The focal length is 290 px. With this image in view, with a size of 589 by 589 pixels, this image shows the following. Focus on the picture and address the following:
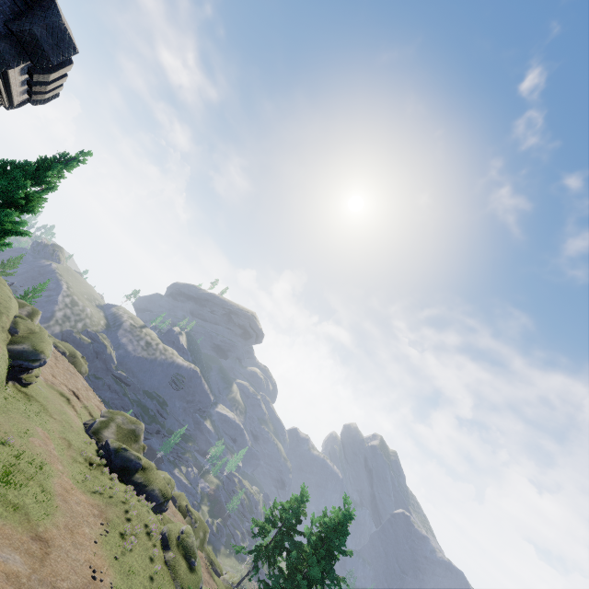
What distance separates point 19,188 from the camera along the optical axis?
1056cm

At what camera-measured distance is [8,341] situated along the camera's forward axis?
124 ft

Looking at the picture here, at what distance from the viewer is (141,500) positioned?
30.0 meters

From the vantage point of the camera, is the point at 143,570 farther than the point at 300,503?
No

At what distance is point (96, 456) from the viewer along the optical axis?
33375 millimetres

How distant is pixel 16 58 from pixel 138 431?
151 feet

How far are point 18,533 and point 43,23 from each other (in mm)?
26008

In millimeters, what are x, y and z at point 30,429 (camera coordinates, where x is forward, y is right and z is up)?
(28859, -25838, -13212)

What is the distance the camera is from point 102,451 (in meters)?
35.7

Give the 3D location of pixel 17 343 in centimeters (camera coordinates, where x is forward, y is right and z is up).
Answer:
(3794, -3563, -634)

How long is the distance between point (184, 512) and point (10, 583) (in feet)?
157

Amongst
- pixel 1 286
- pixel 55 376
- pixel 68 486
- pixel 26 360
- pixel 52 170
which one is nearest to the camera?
pixel 52 170

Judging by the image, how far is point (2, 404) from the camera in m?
28.8

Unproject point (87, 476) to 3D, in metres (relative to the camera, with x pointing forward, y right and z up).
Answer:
(28.73, -20.16, -17.73)

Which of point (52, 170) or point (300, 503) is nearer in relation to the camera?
point (52, 170)

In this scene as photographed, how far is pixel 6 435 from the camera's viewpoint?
79.3ft

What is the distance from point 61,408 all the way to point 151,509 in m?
20.8

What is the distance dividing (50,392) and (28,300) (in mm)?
24896

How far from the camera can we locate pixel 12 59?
11320 millimetres

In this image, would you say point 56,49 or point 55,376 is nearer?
point 56,49

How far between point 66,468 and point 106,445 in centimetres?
911

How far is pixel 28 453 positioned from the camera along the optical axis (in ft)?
82.0

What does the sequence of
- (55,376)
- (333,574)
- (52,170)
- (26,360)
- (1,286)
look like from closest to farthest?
(52,170) < (333,574) < (26,360) < (1,286) < (55,376)
